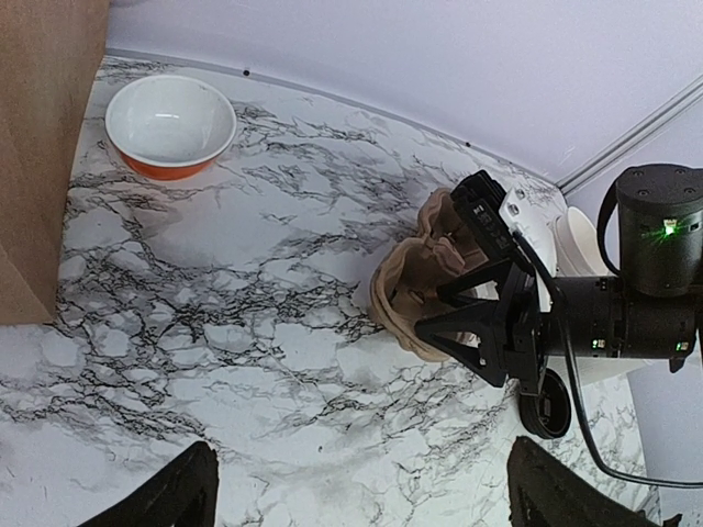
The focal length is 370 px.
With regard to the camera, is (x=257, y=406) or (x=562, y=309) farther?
(x=257, y=406)

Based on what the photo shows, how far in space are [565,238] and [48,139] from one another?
0.46 metres

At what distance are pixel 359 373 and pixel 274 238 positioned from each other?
5.73 inches

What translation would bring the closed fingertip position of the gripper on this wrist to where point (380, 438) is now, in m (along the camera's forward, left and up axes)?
(0.208, -0.019, -0.093)

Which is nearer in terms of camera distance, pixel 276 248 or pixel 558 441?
pixel 276 248

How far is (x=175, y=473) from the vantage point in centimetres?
7.2

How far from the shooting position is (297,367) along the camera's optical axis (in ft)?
0.97

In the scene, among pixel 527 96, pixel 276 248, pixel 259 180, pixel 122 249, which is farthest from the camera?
pixel 527 96

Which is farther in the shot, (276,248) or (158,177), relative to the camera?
(276,248)

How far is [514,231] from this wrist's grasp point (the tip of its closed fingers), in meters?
0.16

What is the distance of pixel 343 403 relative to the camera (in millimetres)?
300

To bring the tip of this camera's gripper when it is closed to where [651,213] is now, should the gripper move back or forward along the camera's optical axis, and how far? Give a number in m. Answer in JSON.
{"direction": "forward", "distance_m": 0.054}

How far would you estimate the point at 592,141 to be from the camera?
669mm

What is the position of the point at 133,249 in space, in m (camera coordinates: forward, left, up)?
(0.265, 0.184, 0.017)

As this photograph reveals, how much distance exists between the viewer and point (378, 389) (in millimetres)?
322

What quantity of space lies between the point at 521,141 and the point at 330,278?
53.5cm

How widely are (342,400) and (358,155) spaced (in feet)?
0.96

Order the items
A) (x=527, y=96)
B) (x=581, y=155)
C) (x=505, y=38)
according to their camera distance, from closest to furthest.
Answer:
(x=505, y=38) < (x=527, y=96) < (x=581, y=155)

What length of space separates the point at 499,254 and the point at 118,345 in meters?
0.27

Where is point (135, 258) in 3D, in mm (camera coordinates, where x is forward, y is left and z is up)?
(263, 180, 10)

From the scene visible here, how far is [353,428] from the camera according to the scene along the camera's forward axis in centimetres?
29.4

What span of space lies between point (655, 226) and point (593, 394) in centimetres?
47.3

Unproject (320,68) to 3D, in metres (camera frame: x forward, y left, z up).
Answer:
(0.465, 0.053, 0.282)

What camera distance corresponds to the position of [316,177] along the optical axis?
1.305ft

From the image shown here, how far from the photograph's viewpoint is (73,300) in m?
0.22

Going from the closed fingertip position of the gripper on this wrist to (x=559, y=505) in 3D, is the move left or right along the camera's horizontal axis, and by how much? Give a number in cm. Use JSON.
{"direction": "right", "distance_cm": 4.3}

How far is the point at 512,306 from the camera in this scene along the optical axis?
22.7 centimetres
